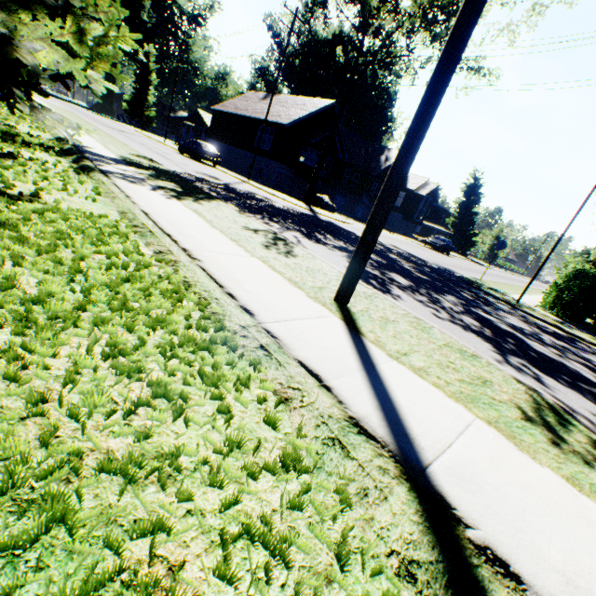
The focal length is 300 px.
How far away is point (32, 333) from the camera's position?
1.79 meters

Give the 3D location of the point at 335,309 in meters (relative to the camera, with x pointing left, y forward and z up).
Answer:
(-0.48, 3.76, -0.15)

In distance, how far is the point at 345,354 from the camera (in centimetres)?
277

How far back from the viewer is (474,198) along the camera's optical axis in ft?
173

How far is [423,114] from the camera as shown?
322 centimetres

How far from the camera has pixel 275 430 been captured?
177cm

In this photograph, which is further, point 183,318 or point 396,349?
point 396,349

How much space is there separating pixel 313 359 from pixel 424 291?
611 centimetres

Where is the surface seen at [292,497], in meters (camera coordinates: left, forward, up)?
(0.02, 1.37, -0.92)

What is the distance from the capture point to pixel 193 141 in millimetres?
26406

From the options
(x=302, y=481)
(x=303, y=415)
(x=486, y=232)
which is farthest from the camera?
(x=486, y=232)

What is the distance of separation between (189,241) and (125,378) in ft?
9.21

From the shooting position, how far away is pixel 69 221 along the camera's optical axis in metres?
3.50

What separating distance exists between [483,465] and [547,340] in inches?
300

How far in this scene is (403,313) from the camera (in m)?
4.74

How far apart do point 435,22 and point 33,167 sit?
20.6 meters

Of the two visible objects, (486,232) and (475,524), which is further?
(486,232)

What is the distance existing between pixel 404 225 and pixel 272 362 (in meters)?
45.7

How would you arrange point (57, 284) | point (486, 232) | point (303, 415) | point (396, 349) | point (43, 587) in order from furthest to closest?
point (486, 232)
point (396, 349)
point (57, 284)
point (303, 415)
point (43, 587)

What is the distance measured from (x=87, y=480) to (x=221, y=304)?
5.72ft

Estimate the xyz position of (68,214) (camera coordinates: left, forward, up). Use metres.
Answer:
(2.84, 3.69, 1.03)

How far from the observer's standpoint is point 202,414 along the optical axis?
5.55 feet

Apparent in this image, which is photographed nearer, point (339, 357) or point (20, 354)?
point (20, 354)
